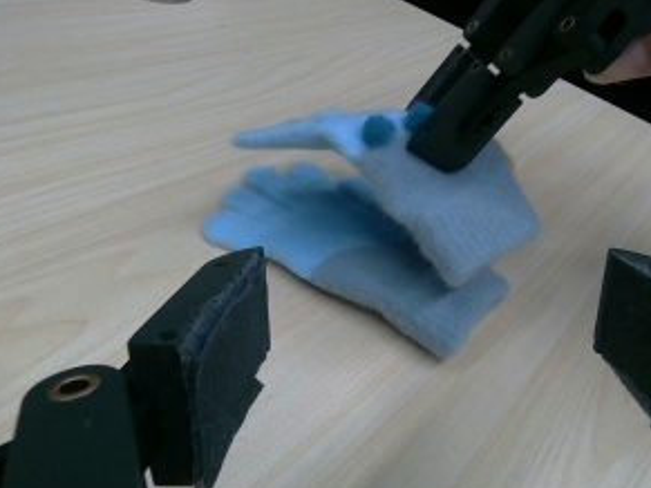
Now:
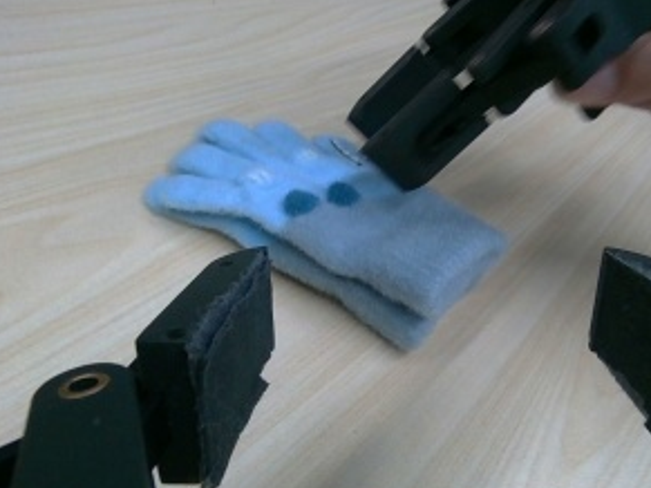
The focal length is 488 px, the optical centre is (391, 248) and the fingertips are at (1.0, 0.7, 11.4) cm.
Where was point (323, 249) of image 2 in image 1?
[364, 264]
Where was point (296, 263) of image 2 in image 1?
[340, 281]
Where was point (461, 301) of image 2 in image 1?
[492, 312]
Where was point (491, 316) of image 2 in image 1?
[521, 328]
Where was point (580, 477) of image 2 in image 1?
[613, 475]
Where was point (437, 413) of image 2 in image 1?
[475, 417]
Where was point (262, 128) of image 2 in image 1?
[293, 170]
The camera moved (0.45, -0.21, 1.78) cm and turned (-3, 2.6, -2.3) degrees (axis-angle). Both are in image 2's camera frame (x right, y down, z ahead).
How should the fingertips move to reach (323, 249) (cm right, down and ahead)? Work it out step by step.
Match in image 1: (364, 264)
Lens distortion: small
With the camera's turn undone = (364, 264) rotated by (3, -2.6, 2.3) degrees = (342, 237)
Parallax in x = 342 - 323 = 19 px
Pixels from centre = 342 - 391 = -49 px
Depth = (focal length * move right - pixels from centre * move ahead) / parallax = (488 * 0.45 - (-49) * 1.78) / 19 = (219.6 - (-87.22)) / 19 = 306.82 / 19 = 16.1 cm
Right of the camera = (x - centre x) * depth / focal length = (323 - 391) * 16.1 / 488 = -2.2 cm
Down from the camera = (y - centre y) * depth / focal length = (249 - 248) * 16.1 / 488 = 0.0 cm
From the fingertips = (right, down, depth) - fingertips = (-2.2, 0.0, 16.1) - (1.0, 0.7, 11.4) = (-3.2, -0.7, 4.7) cm
Would closing now pinch that exact spot? no
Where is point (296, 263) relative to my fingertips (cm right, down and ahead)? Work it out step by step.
Match in image 1: (340, 281)
Lens distortion: small
With the camera's turn undone = (340, 281) rotated by (3, -2.6, 2.3) degrees = (317, 253)
Parallax in x = 317 - 296 = 21 px
Pixels from centre = 317 - 391 = -74 px
Depth = (focal length * move right - pixels from centre * move ahead) / parallax = (488 * 0.45 - (-74) * 1.78) / 21 = (219.6 - (-131.72)) / 21 = 351.32 / 21 = 16.7 cm
Right of the camera = (x - centre x) * depth / focal length = (296 - 391) * 16.7 / 488 = -3.3 cm
Down from the camera = (y - centre y) * depth / focal length = (263 - 248) * 16.7 / 488 = 0.5 cm
From the fingertips = (right, down, depth) - fingertips = (-3.3, 0.5, 16.7) - (1.0, 0.7, 11.4) = (-4.3, -0.2, 5.3) cm
Would closing now pinch that exact spot? no
